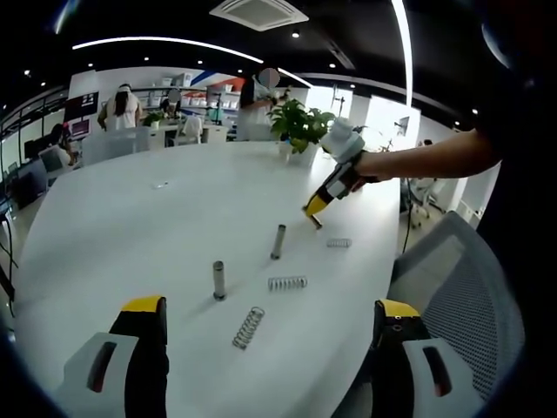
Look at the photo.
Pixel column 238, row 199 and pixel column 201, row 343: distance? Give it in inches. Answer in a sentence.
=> Pixel column 238, row 199 and pixel column 201, row 343 sit about 13.7 in from each other.
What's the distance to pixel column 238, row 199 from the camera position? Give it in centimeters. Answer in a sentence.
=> From where the picture was taken, pixel column 238, row 199 is about 44.8 cm away.
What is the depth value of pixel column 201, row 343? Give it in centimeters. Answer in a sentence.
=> Measured from the camera, pixel column 201, row 343 is 14.7 cm away.
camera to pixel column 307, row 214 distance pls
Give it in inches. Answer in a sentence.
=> From the lens, pixel column 307, row 214 is about 14.3 in away.
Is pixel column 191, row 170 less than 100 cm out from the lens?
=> yes
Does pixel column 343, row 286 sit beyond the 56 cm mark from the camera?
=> no
